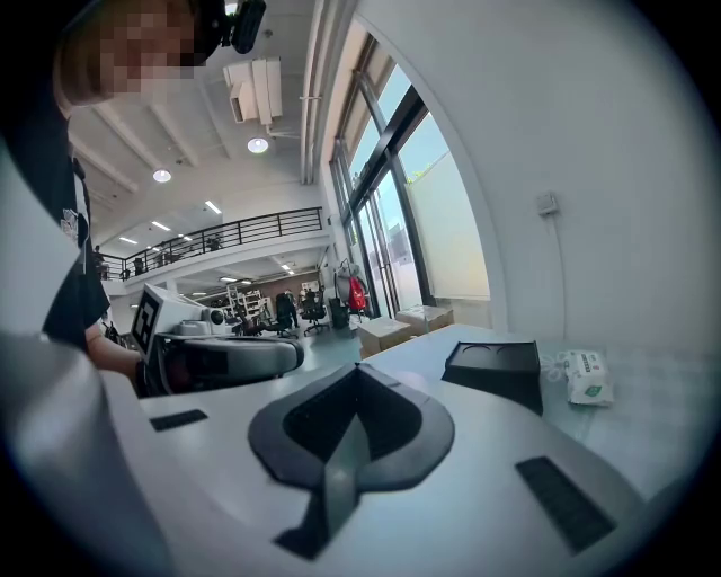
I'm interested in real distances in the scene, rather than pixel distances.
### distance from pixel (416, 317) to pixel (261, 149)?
17 feet.

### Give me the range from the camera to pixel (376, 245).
9 feet.

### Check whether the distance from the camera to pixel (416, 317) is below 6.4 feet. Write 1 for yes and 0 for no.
1

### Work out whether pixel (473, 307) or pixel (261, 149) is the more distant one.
Pixel (261, 149).

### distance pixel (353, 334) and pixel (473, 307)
8 feet.

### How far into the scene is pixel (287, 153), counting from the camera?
14 feet.

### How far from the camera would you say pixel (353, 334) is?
11 feet.

